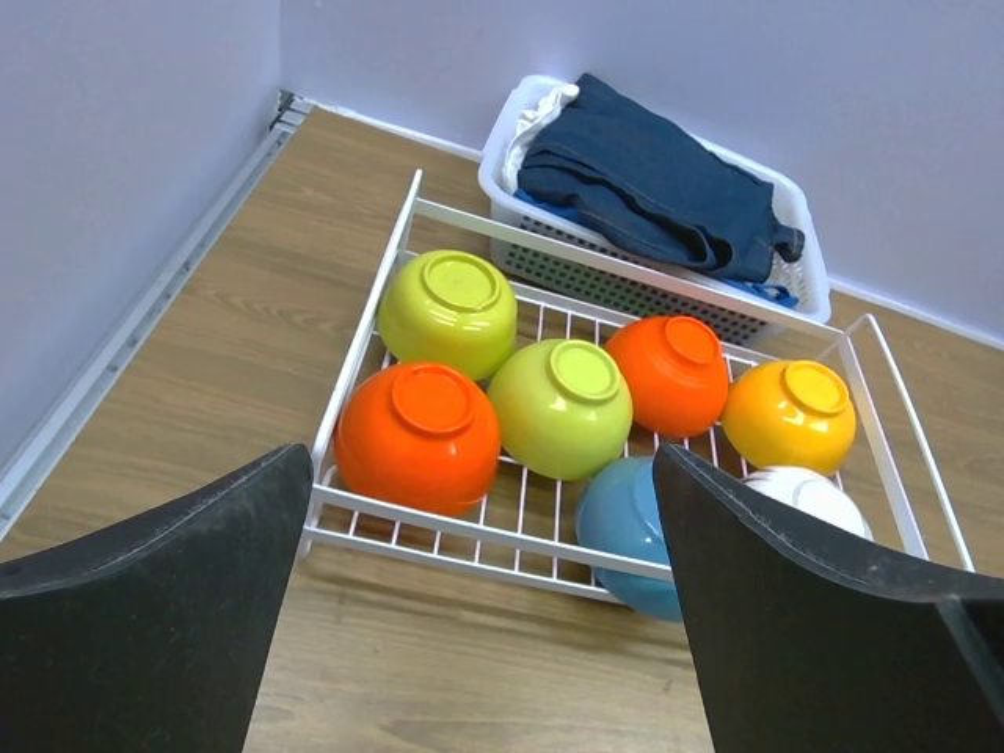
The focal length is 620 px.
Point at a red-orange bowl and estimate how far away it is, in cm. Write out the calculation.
Location: (670, 361)
Endpoints: (651, 317), (698, 433)
Size in the image = √((698 − 651)² + (433 − 317)²) = 125 px
Real size ≈ 10.0 cm
Distance = focal length × real size / size in the image = 620 × 10.0 / 125 = 49.6 cm
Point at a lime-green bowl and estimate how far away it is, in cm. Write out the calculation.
Location: (559, 396)
Endpoints: (543, 340), (583, 477)
Size in the image = √((583 − 543)² + (477 − 340)²) = 143 px
Real size ≈ 10.1 cm
Distance = focal length × real size / size in the image = 620 × 10.1 / 143 = 43.8 cm
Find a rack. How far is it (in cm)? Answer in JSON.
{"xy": [518, 537], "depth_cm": 34.8}
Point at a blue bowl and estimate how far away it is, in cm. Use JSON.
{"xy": [618, 510], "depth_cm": 38.0}
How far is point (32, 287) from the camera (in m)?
0.394
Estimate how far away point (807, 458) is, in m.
0.476
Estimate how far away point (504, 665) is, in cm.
39.1
